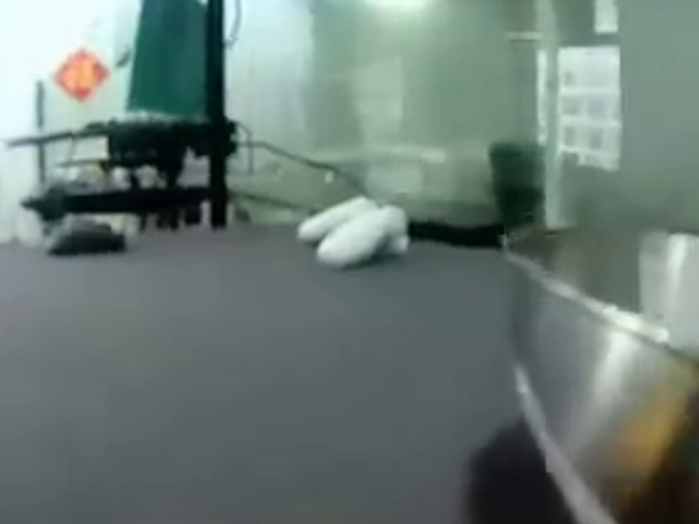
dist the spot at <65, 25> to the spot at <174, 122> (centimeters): 240.1
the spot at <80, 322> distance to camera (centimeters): 32.4
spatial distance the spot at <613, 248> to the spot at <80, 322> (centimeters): 32.6
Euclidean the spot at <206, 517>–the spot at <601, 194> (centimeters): 61.4
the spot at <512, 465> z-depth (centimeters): 19.2
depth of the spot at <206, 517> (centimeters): 15.0
